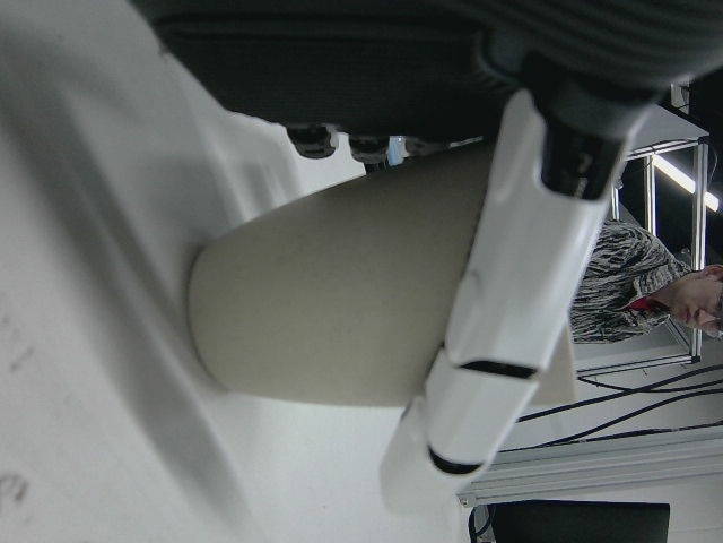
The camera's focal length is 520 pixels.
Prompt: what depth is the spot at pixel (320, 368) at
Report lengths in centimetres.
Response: 13 cm.

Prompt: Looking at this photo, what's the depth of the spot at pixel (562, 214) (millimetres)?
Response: 73 mm.

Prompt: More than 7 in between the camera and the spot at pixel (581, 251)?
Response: No.

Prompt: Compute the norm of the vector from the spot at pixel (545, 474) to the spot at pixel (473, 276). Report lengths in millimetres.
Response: 658 mm.

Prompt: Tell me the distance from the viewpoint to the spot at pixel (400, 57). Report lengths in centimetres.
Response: 7 cm.

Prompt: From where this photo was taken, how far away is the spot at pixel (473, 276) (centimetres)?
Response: 9 cm.

